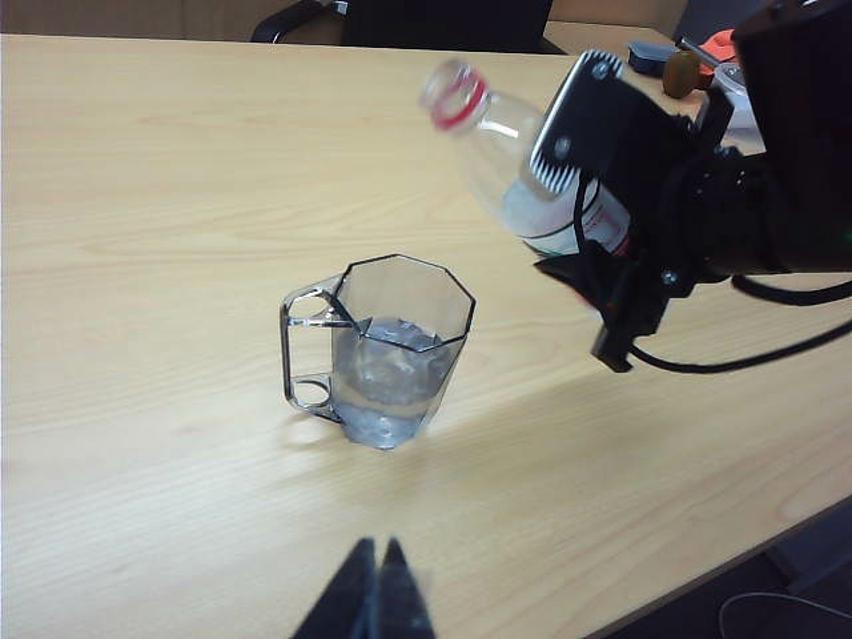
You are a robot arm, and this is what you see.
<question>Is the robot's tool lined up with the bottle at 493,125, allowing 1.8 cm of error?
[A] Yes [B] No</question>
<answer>[B] No</answer>
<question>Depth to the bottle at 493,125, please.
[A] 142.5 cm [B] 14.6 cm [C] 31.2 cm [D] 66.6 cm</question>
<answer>[C] 31.2 cm</answer>
